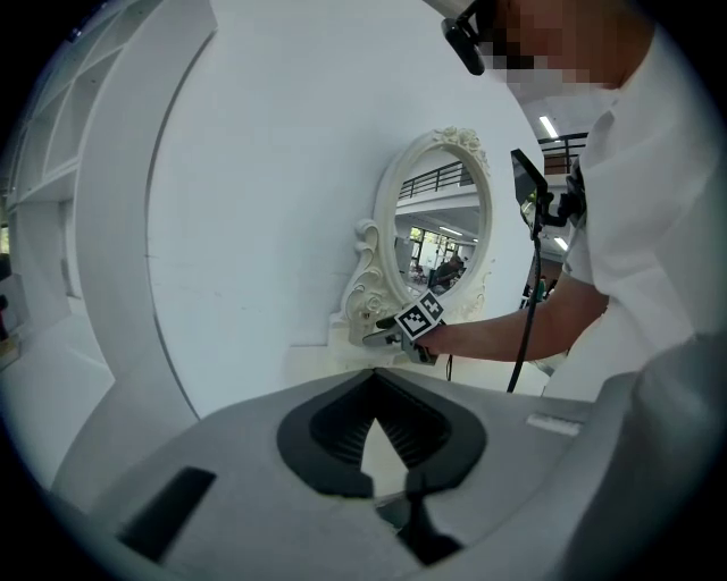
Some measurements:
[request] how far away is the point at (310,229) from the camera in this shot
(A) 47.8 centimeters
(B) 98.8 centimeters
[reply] (A) 47.8 centimeters
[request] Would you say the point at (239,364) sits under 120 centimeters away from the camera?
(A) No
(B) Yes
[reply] (B) Yes
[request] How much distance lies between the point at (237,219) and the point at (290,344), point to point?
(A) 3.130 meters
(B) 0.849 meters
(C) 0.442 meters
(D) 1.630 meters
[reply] (C) 0.442 meters
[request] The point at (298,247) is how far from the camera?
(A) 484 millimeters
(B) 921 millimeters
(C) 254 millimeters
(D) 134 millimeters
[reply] (A) 484 millimeters
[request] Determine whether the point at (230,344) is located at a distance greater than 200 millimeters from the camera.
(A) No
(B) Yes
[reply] (B) Yes
